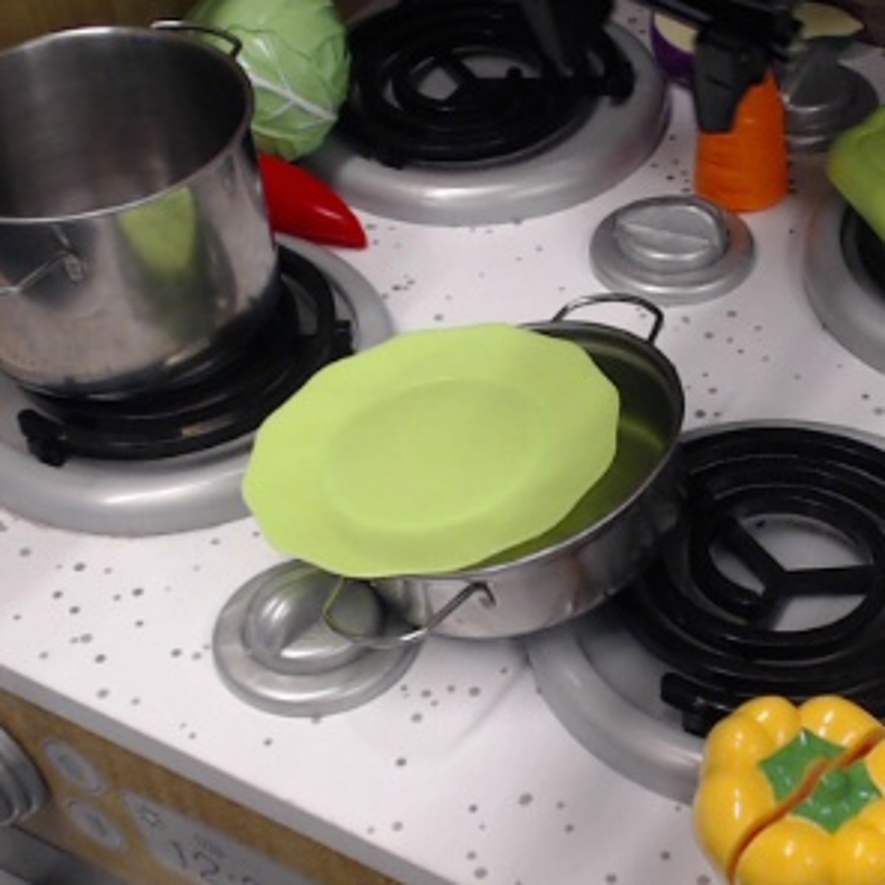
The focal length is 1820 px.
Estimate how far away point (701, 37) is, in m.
0.513
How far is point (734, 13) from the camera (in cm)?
50.6
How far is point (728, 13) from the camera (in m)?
0.507
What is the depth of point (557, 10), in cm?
54.8
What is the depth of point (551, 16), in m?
0.546
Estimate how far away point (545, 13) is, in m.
0.543
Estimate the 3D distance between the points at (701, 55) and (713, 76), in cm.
0.8
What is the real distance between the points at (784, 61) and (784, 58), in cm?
0.1
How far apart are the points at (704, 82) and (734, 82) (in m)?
0.011
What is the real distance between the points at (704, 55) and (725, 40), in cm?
0.8
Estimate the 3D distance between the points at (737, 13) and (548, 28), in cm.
7.1
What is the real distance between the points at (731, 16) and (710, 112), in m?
0.038
